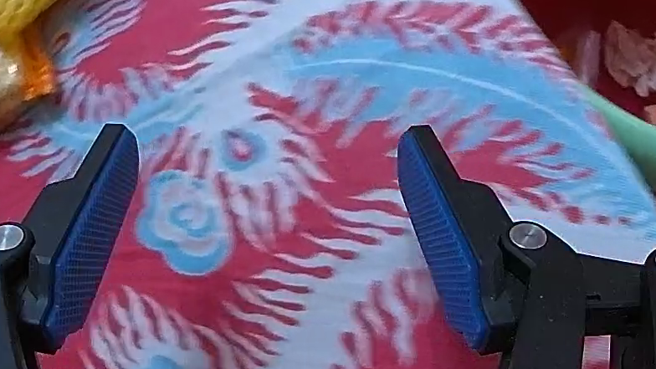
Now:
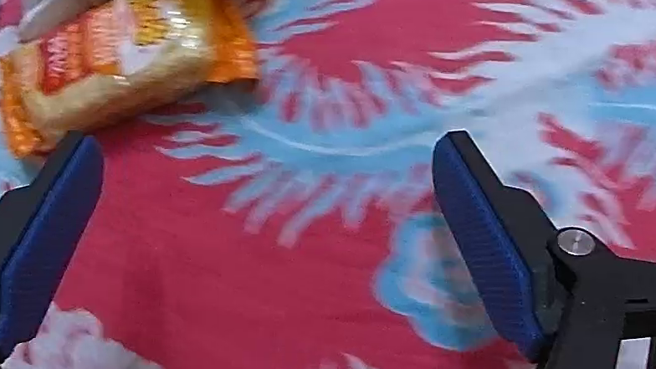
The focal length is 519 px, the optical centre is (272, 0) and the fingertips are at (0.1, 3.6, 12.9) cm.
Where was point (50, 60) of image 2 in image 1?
out of view
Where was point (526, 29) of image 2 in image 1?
[240, 19]
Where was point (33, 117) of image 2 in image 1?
out of view
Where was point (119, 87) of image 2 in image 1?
out of view
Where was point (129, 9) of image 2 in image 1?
out of view
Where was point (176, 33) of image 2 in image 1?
out of view
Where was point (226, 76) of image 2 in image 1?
[33, 94]
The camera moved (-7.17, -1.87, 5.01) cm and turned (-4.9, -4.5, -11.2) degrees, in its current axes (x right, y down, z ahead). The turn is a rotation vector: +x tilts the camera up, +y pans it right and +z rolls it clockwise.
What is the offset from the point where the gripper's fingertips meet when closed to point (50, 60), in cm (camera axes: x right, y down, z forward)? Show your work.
In image 1: out of view, so can't triangulate
Depth: about 16.3 cm
Right of the camera: about -7.5 cm
Down from the camera: about 2.0 cm
From the fingertips = (right, down, depth) - fingertips = (-7.5, 2.0, 16.3) - (0.1, 3.6, 12.9) = (-7.6, -1.6, 3.4) cm
Would the fingertips close on that exact spot? no
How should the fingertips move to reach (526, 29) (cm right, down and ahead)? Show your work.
In image 1: (240, 19)
Lens distortion: too large to triangulate
Depth: about 14.0 cm
Right of the camera: about 7.5 cm
Down from the camera: about 0.9 cm
From the fingertips = (right, down, depth) - fingertips = (7.5, 0.9, 14.0) - (0.1, 3.6, 12.9) = (7.4, -2.7, 1.1) cm
Would the fingertips close on that exact spot? no
